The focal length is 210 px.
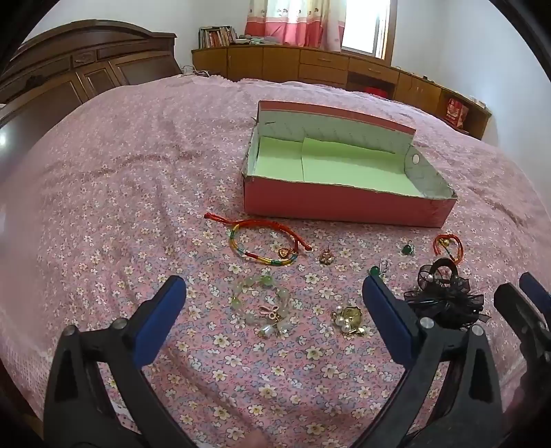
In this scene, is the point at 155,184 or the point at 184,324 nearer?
the point at 184,324

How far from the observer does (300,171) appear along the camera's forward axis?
0.294m

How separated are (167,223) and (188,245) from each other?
0.134 ft

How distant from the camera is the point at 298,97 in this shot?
1.785 feet

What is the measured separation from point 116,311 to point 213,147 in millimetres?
272

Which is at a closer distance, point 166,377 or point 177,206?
point 166,377

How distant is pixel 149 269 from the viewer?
0.559ft

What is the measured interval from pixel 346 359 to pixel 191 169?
289 millimetres

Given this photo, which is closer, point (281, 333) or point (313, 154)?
point (281, 333)

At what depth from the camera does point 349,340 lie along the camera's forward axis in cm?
13.8

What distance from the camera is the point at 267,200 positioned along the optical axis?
209mm

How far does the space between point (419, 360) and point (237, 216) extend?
20.4 centimetres

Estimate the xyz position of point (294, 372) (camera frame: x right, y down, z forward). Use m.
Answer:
(0.016, 0.106, 0.121)

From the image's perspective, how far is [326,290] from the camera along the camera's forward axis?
170mm

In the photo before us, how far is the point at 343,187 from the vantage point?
18.8 cm

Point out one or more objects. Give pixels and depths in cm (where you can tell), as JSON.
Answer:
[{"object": "dark wooden headboard", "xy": [69, 69]}, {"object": "rainbow cord bracelet", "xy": [262, 246]}, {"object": "small pendant", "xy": [325, 257], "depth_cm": 19.5}, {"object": "pale green bead bracelet", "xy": [262, 307]}, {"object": "gold pearl brooch", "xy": [348, 319], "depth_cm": 14.9}, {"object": "pink flowered cover", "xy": [121, 207], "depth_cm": 22.2}]

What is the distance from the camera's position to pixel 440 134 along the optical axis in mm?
454

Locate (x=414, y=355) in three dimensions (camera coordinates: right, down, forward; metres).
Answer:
(0.051, 0.049, 0.052)
